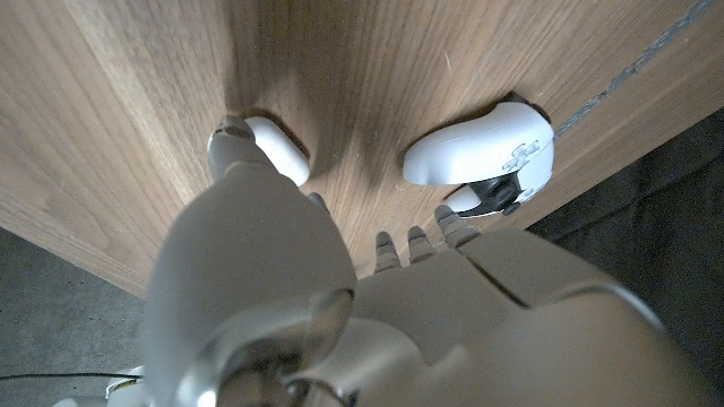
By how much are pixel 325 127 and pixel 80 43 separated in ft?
0.378

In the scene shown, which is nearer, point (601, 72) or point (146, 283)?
point (601, 72)

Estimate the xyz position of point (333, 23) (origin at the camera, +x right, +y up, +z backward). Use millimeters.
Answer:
(-11, 83, -121)

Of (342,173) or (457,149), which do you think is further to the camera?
(342,173)

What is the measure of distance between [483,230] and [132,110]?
0.531m

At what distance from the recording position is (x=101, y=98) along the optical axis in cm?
12.2

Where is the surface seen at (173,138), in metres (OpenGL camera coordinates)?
(-0.109, 0.039, -0.150)

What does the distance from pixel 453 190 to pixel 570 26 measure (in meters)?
0.175

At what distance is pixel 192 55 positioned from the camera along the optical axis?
117 millimetres

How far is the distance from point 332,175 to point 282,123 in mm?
69

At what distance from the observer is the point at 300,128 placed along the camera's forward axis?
0.551ft

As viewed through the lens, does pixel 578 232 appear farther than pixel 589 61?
Yes

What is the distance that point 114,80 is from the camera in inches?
4.61

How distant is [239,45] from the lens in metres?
0.119

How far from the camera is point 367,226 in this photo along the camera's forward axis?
13.09 inches

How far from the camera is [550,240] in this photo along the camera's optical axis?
53.7cm

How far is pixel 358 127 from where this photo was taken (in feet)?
0.593

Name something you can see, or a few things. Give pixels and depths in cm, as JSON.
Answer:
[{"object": "controller", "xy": [487, 153], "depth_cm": 17.5}, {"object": "case", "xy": [281, 149], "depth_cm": 15.6}]
